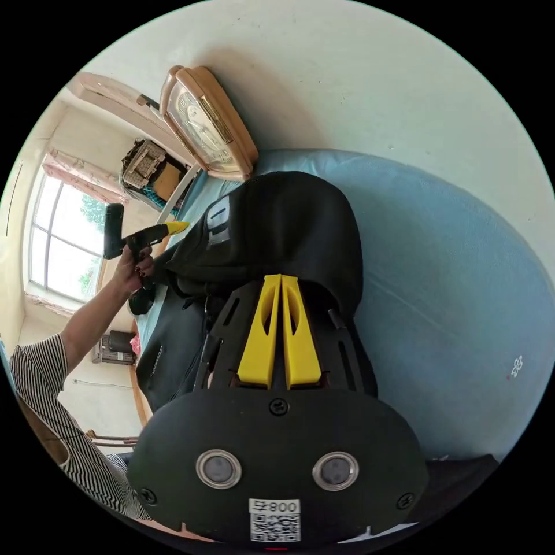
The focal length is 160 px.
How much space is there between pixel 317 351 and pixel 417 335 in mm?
211

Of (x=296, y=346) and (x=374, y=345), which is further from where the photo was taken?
(x=374, y=345)

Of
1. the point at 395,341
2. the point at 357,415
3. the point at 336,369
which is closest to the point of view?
the point at 357,415

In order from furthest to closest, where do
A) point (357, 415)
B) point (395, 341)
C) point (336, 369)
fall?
point (395, 341) → point (336, 369) → point (357, 415)

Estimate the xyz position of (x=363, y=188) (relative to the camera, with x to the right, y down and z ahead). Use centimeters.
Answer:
(16.4, -18.2, 26.4)

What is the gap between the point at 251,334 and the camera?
7.5 cm

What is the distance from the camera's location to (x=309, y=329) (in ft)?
0.26

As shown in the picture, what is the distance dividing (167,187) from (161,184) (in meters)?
0.11

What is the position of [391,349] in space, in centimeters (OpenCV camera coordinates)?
(16.0, 9.9, 18.9)

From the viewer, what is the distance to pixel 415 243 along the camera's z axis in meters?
0.20

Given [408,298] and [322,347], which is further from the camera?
[408,298]

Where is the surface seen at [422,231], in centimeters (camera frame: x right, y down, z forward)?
(22.9, -7.9, 19.3)

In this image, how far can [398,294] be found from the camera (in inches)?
7.96

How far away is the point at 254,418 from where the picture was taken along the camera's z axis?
4.0 cm

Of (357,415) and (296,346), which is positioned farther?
(296,346)

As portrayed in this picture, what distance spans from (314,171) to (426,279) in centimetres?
33.6

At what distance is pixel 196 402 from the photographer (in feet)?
0.14

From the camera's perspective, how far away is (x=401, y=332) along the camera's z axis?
0.615ft

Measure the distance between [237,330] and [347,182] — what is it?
352 mm

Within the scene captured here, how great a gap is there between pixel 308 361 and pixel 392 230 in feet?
0.86

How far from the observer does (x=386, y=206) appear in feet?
0.77

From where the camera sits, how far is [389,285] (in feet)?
0.69

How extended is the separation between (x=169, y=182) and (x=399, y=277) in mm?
2573
